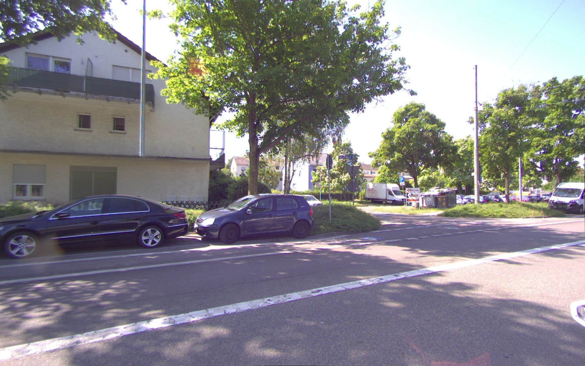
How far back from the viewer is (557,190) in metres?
26.3

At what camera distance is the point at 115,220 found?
25.8ft

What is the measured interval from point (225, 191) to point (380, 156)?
1517 centimetres

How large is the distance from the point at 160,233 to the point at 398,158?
23132 mm

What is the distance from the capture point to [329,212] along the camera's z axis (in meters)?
13.5

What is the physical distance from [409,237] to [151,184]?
46.6ft

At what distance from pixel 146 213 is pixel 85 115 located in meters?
14.1

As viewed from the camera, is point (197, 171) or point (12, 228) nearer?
point (12, 228)

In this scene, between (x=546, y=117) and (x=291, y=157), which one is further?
(x=546, y=117)

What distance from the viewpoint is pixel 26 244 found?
23.1ft

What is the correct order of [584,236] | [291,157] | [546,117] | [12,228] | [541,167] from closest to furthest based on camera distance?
[12,228] < [584,236] < [291,157] < [546,117] < [541,167]

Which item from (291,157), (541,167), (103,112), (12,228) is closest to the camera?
(12,228)

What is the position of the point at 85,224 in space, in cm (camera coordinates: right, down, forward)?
(-525, 94, 753)

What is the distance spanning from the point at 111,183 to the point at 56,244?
1028cm

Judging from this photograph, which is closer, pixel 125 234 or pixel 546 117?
pixel 125 234

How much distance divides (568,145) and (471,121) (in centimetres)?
1240

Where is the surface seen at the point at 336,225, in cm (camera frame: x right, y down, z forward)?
(165, 152, 1192)

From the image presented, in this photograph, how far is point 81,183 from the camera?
630 inches

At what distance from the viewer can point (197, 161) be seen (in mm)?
18191

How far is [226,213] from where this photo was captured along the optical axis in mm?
9331

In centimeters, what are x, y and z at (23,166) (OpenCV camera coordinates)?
(-1362, -88, 1507)

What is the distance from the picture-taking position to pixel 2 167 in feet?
48.2

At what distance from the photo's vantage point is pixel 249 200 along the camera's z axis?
32.0 feet
